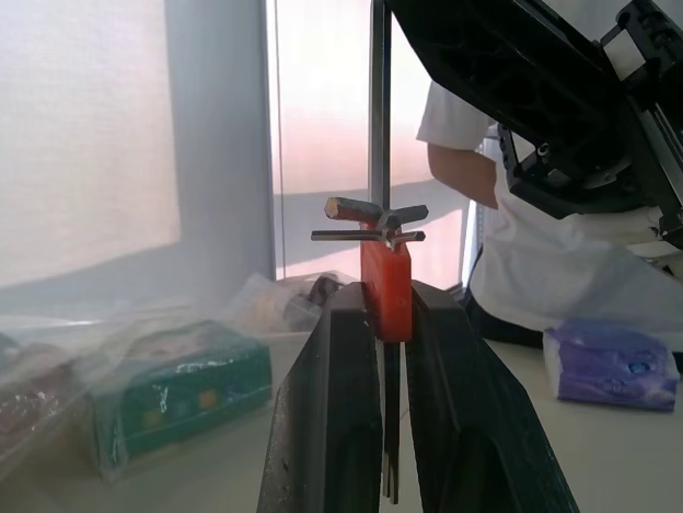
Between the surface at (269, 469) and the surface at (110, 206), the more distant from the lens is the surface at (110, 206).
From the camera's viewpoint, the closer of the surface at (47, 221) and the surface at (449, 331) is the surface at (449, 331).
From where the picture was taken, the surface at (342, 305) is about eighty-two millimetres away.
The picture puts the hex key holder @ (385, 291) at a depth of eighty-one millimetres.
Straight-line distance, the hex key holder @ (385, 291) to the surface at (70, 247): seven hundred ninety millimetres.
